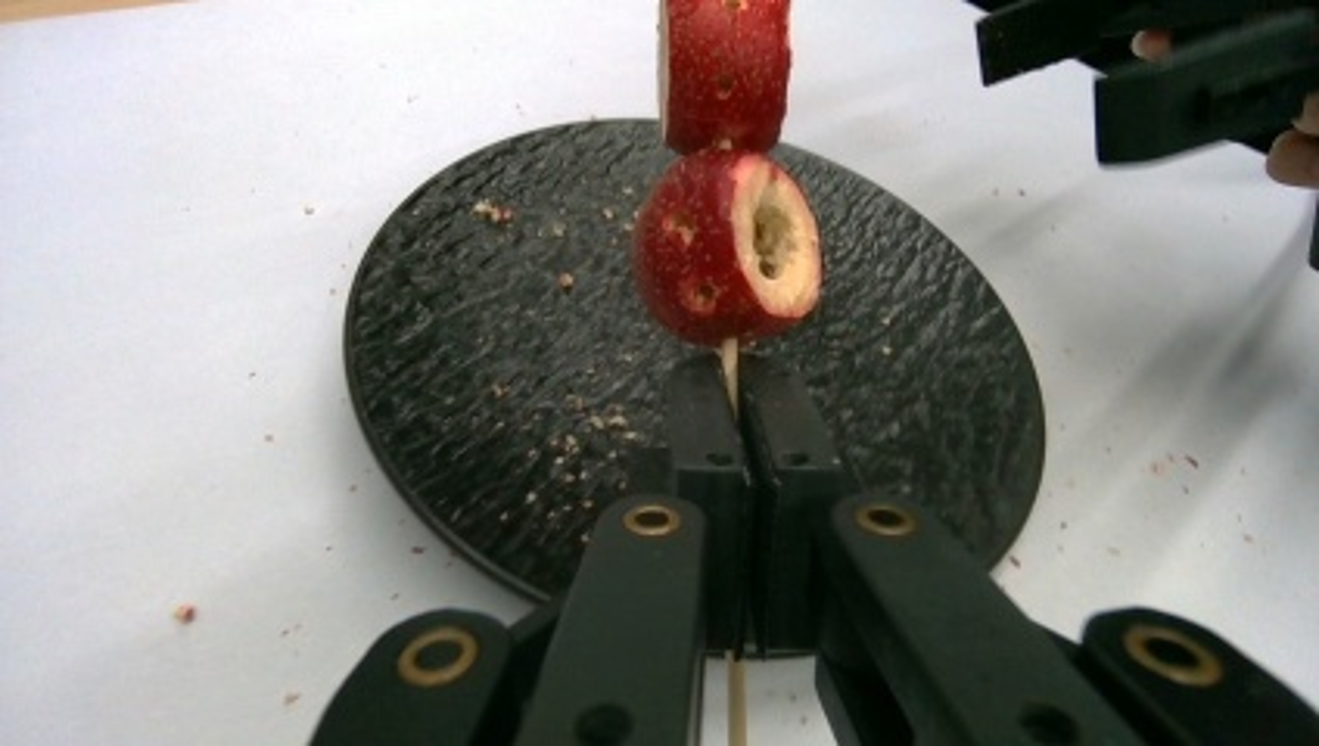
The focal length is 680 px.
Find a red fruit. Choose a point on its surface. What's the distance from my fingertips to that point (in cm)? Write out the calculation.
Where the fingertips would meet: pixel (717, 418), depth ≈ 11.4 cm
Red fruit: pixel (726, 259), depth ≈ 7.9 cm
Forward = object depth - fingertip depth = 7.9 - 11.4 = -3.5 cm
Right of the fingertips ≈ -0.2 cm
Down from the fingertips ≈ -2.1 cm
Straight-line distance = √(forward² + right² + down²) = √((-3.5)² + (-0.2)² + (-2.1)²) = 4.1 cm
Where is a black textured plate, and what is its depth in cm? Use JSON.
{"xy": [511, 352], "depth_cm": 19.8}
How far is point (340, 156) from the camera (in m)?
0.262
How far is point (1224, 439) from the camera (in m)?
0.239
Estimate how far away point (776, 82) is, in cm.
8.8
